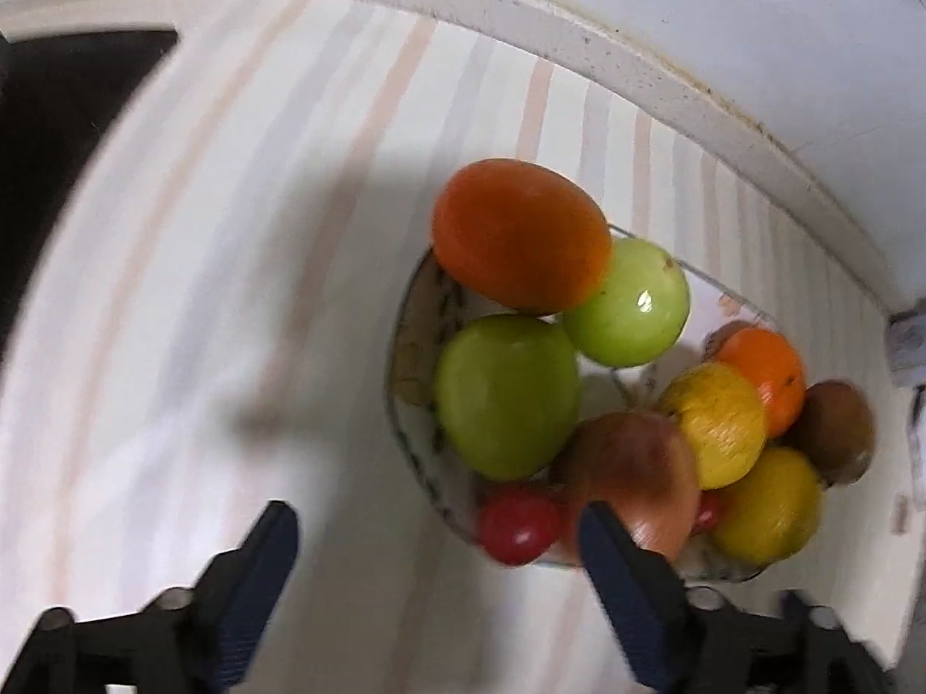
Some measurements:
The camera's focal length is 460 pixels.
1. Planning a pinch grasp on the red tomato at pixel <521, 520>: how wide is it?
roughly 3 cm
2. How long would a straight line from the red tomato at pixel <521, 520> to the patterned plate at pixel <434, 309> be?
roughly 9 cm
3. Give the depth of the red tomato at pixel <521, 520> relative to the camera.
roughly 15 cm
